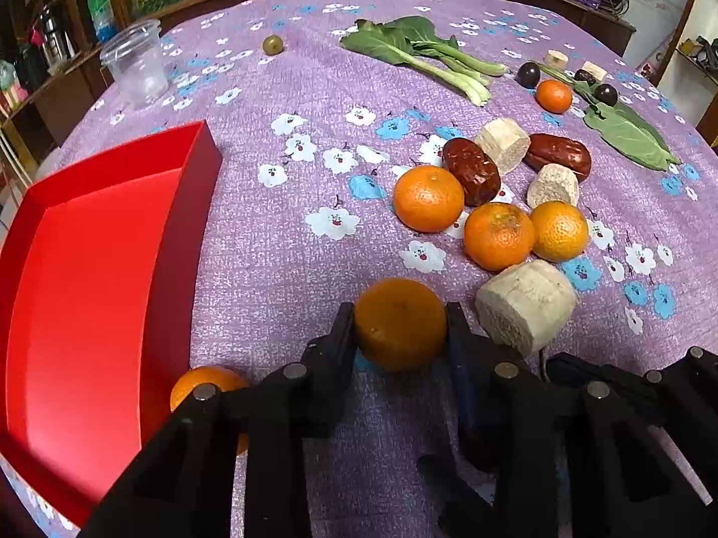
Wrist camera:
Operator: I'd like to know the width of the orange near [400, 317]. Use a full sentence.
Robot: A grasp on the orange near [400, 317] requires a jaw opening of about 0.032 m.
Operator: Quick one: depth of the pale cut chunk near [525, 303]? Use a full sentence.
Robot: The camera's distance to the pale cut chunk near [525, 303] comes out to 0.105 m.
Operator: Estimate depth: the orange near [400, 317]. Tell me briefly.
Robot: The orange near [400, 317] is at a depth of 0.102 m.
